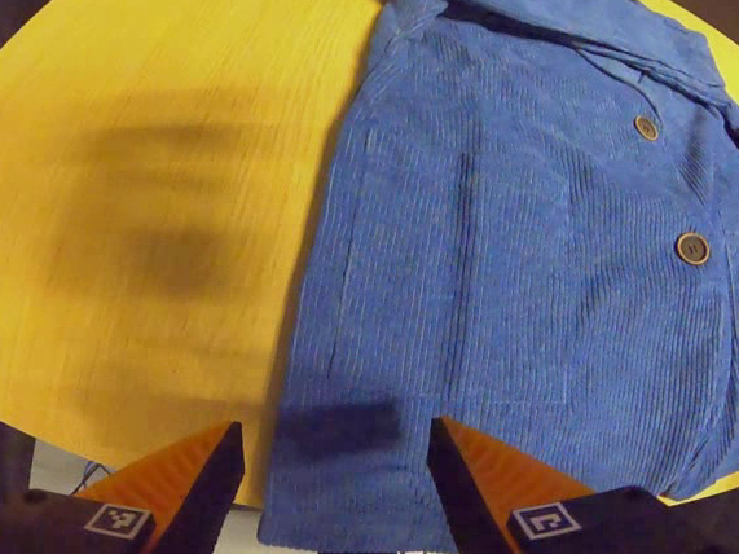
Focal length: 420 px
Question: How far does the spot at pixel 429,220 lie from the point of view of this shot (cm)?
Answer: 16.9 centimetres

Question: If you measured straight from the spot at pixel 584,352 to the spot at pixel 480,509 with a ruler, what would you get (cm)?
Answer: 10.2 centimetres

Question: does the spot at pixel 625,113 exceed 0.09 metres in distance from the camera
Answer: Yes

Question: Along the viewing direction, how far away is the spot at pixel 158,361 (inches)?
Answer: 5.9 inches

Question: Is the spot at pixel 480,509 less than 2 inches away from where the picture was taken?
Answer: No

